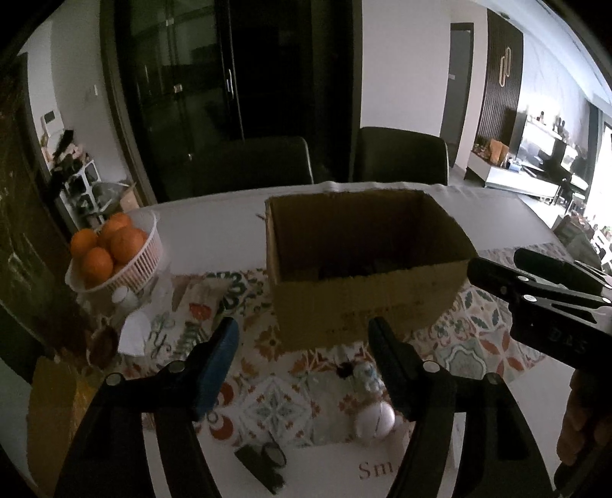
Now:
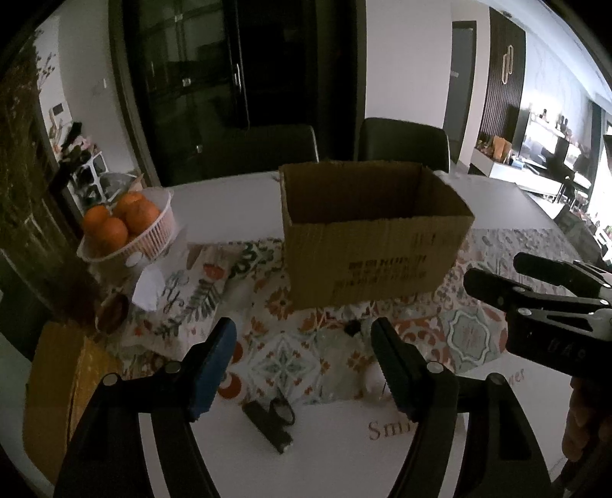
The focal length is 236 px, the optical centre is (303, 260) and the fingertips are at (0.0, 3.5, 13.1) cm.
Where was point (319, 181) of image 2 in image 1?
[311, 216]
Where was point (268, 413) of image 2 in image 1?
[260, 456]
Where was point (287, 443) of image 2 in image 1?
[279, 485]
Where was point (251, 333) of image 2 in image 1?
[240, 375]
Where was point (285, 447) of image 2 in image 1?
[278, 489]
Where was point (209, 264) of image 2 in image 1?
[195, 303]
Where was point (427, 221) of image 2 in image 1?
[426, 271]
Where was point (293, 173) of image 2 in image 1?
[282, 207]
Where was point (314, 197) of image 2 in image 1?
[305, 230]
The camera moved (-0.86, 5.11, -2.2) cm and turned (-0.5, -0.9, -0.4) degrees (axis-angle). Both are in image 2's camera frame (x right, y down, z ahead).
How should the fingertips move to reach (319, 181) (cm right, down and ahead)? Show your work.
Match in image 1: (311, 216)
Lens distortion: too large to triangulate
Estimated depth ≈ 33.3 cm
Right of the camera ≈ 2.4 cm
Down from the camera ≈ -11.6 cm
Offset = (right, down, depth) − fingertips = (2.4, -11.6, 33.3) − (0.0, 3.5, 13.1) = (2.4, -15.1, 20.2) cm
Is that point where the fingertips would close? no
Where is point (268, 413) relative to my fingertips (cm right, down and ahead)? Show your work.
Match in image 1: (260, 456)
Lens distortion: too large to triangulate
Estimated depth ≈ 21.5 cm
Right of the camera ≈ -3.8 cm
Down from the camera ≈ 16.6 cm
Offset = (right, down, depth) − fingertips = (-3.8, 16.6, 21.5) − (0.0, 3.5, 13.1) = (-3.8, 13.1, 8.4) cm
Is that point where the fingertips would close? no
